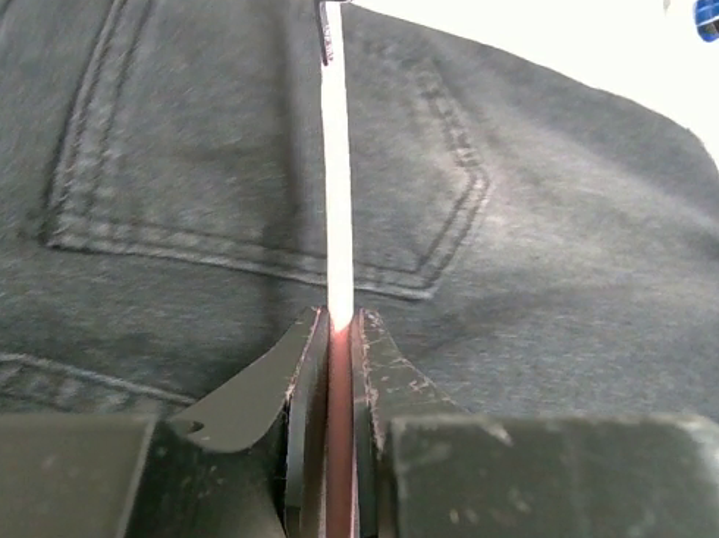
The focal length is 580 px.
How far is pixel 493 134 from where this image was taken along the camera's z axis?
9.25 inches

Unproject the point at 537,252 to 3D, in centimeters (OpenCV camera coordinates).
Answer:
(6.9, -0.6, 22.2)

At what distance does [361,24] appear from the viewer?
0.226m

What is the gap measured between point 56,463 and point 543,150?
24.4 centimetres

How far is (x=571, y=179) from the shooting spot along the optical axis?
24.8 centimetres

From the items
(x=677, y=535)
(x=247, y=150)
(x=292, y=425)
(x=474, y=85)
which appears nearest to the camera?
(x=677, y=535)

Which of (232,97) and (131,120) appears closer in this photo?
(131,120)

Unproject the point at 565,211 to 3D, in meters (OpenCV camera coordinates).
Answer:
(0.086, -0.024, 0.239)

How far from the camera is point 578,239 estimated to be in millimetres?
236

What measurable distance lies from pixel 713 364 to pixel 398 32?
20.1 cm

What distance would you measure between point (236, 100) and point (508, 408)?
139mm

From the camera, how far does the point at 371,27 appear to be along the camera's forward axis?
0.229 metres

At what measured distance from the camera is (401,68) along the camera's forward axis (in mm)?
228

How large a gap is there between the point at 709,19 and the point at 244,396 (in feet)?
1.765

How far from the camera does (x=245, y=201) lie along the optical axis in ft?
0.603

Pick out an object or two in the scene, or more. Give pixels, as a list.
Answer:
- hanger [341,160]

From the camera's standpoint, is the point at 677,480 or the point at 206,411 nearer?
the point at 677,480

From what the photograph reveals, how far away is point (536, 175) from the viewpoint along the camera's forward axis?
0.782ft
